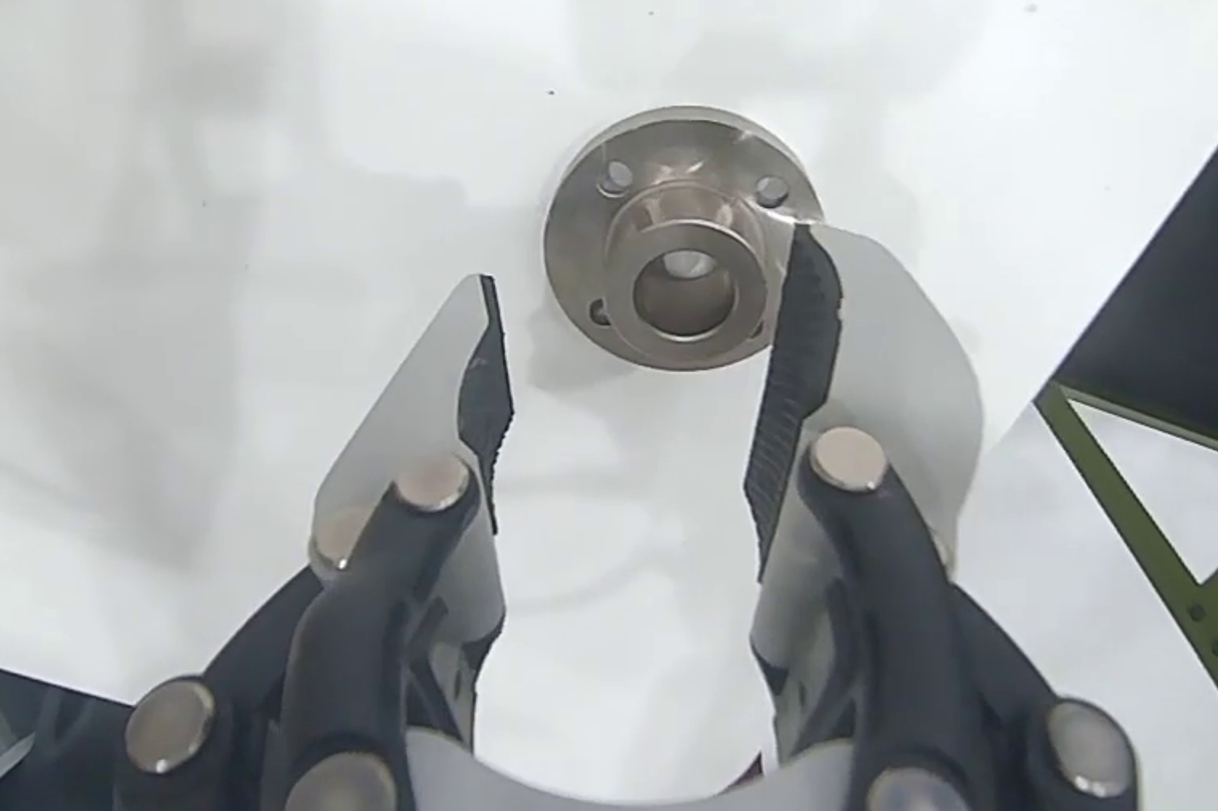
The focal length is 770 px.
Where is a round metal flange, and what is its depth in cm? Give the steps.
Pixel: (665, 244)
Edge pixels: (625, 358), (725, 113)
Span in the image = √((725 − 625)² + (358 − 113)²) = 265 px
Physical span ≈ 4.8 cm
Distance = focal length × physical span / span in the image = 770 × 4.8 / 265 = 13.9 cm
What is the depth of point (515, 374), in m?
0.176
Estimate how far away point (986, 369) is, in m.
0.169
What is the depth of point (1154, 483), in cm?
101.7
